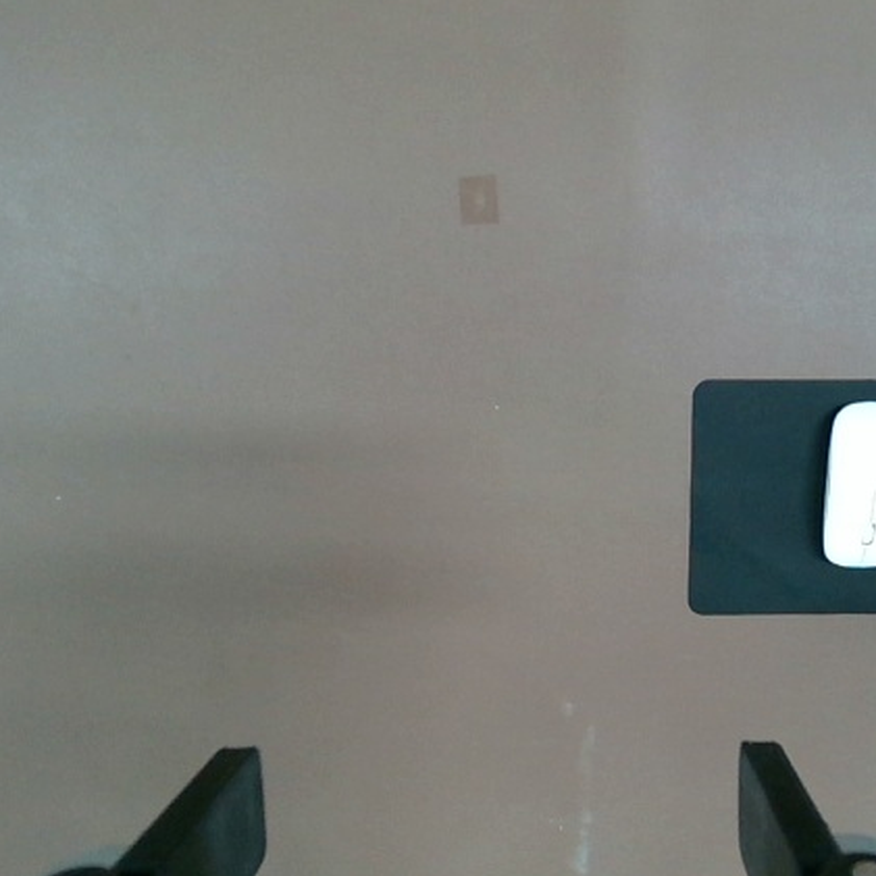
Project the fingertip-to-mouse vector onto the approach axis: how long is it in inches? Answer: 15.0
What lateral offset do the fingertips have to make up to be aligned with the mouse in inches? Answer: right: 8.7
